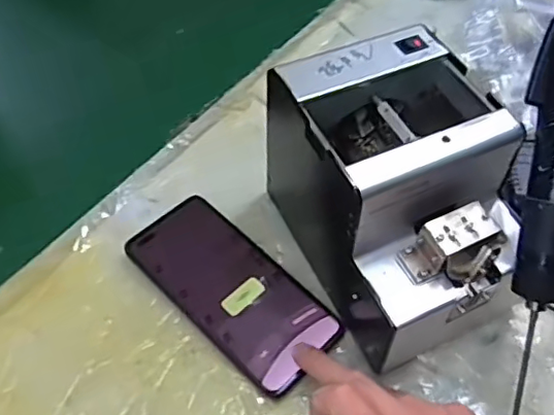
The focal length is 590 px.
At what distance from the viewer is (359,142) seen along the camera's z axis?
17.31 inches

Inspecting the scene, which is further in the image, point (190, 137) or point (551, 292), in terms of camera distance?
point (190, 137)

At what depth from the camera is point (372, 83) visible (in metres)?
0.399

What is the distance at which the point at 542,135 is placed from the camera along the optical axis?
35.3 cm

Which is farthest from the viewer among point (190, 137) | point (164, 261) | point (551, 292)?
point (190, 137)

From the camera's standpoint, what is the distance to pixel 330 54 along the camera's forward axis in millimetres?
405

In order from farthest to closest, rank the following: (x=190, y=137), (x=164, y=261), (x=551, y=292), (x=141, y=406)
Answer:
(x=190, y=137) → (x=164, y=261) → (x=141, y=406) → (x=551, y=292)

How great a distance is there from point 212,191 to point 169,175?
0.141 feet

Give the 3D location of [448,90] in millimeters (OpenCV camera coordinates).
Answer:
(122, -84, 415)

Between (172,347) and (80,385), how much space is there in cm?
6.3

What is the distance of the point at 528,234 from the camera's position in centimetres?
35.9

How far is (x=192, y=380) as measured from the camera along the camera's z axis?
15.98 inches

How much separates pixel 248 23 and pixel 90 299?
67.3cm

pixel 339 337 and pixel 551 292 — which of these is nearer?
pixel 551 292

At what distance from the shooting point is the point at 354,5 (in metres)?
0.647

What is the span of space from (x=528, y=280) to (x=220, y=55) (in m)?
0.763

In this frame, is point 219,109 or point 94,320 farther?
point 219,109

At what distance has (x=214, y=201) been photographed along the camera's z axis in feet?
1.611

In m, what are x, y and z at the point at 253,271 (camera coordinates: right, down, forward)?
(-0.018, 0.048, 0.446)

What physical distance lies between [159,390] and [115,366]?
3.6 centimetres

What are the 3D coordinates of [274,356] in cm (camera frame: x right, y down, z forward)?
(-0.1, 10.2, 41.0)

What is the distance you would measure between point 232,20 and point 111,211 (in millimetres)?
605

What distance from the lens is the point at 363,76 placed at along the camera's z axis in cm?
39.5
